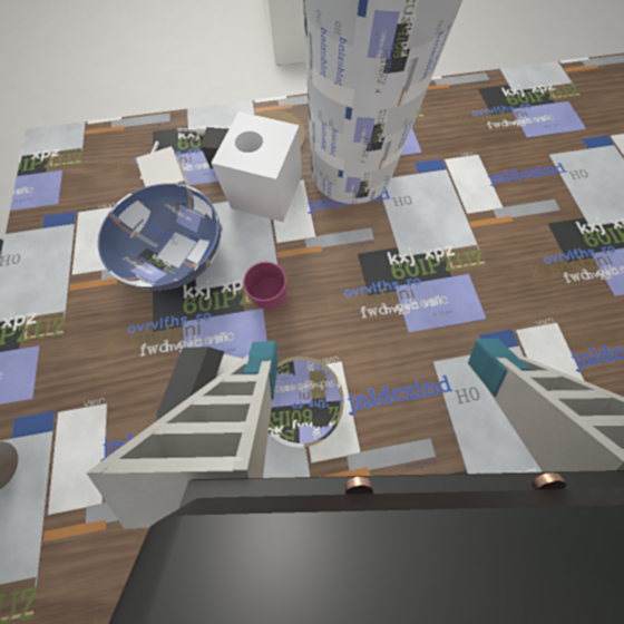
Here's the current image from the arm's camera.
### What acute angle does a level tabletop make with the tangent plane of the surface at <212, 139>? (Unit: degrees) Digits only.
0

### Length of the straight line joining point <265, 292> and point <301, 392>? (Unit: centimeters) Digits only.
12.4

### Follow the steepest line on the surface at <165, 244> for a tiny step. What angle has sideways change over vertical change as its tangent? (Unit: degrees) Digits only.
90

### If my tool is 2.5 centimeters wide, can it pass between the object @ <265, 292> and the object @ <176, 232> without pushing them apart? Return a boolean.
true

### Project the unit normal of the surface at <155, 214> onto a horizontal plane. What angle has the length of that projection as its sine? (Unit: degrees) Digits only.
41

